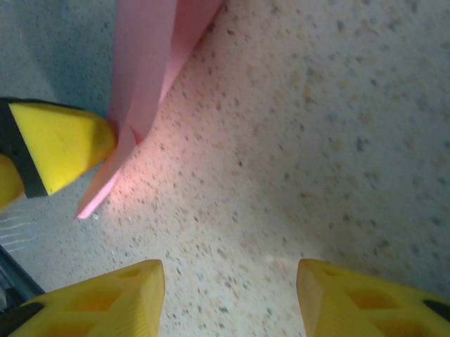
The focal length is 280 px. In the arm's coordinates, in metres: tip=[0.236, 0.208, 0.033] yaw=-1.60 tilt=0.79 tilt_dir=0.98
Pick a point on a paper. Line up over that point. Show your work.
Paper: pixel (144, 31)
Going straight down, the gripper lands at: (269, 252)
Gap right in the image ~ -0.073 m
Gap up in the image ~ 0.106 m
Image right, in the arm's axes = (cos(yaw), sin(yaw)) = (cos(-1.60), sin(-1.60)) = (-0.029, -1.000)
Image up, in the arm's axes = (-sin(yaw), cos(yaw)) = (1.000, -0.029)
Move = gap right * image right + gap up * image up = -0.073 * (-0.029, -1.000) + 0.106 * (1.000, -0.029) = (0.108, 0.070) m
Goal = tip + move = (0.236, 0.208) + (0.108, 0.070) = (0.344, 0.278) m
Distance to move = sqrt(0.108**2 + 0.070**2) = 0.129 m
Lined up to begin with (within 0.02 m)? 0.129 >= 0.02, so no
